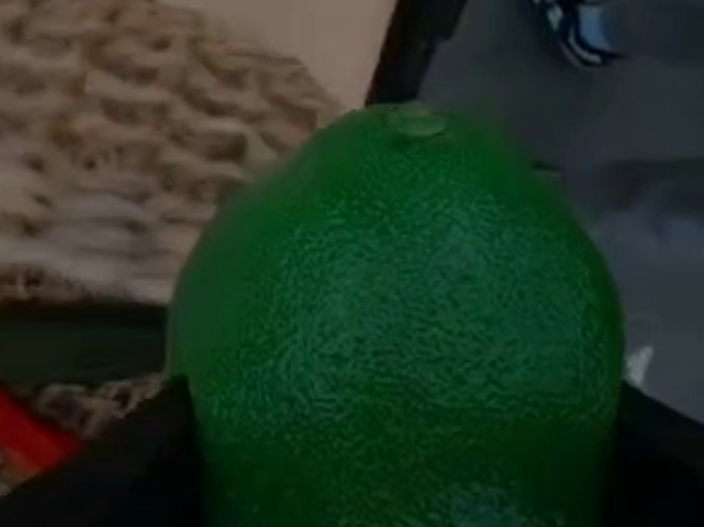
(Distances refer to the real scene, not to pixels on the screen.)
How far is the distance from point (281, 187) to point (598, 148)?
1.43 metres

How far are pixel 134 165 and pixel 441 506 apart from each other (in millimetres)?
123

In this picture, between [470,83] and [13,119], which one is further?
[470,83]

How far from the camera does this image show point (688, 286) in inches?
61.90

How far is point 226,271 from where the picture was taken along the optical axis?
9.4 centimetres

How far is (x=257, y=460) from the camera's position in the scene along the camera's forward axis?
0.286 feet

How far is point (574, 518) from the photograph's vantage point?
0.09 metres

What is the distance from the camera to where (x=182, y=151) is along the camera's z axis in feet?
0.64

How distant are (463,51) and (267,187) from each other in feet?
4.14

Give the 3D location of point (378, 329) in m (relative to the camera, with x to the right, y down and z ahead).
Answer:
(0.003, 0.007, 0.084)

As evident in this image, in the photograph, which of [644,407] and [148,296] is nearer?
[644,407]

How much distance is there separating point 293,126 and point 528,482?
6.52 inches

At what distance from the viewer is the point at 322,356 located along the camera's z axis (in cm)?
8.5

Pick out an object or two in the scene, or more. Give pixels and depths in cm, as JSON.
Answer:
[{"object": "green fruit", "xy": [395, 407], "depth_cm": 8.4}]

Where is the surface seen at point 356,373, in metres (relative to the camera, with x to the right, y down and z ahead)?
(0.000, 0.012, 0.084)

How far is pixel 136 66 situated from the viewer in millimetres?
207

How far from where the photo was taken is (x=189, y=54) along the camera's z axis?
8.99 inches

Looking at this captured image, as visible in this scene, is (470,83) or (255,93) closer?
(255,93)
